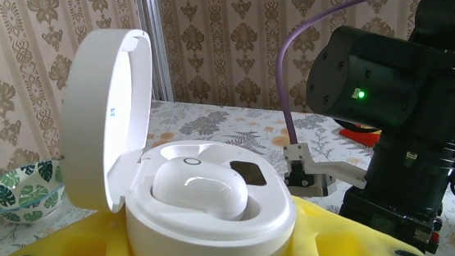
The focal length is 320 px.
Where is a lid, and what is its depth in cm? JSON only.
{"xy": [109, 84], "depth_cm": 5.6}
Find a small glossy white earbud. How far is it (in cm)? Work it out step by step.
Position in the image: (209, 188)
Endpoints: (157, 174), (247, 199)
Size in pixels = √((247 − 157)² + (199 − 174)²) = 93 px
True size ≈ 2.2 cm
Distance = focal length × true size / size in pixels = 320 × 2.2 / 93 = 7.6 cm
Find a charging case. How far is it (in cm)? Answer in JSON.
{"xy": [197, 253], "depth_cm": 5.7}
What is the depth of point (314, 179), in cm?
29.5
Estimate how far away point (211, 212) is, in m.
0.07
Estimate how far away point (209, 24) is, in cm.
79.7
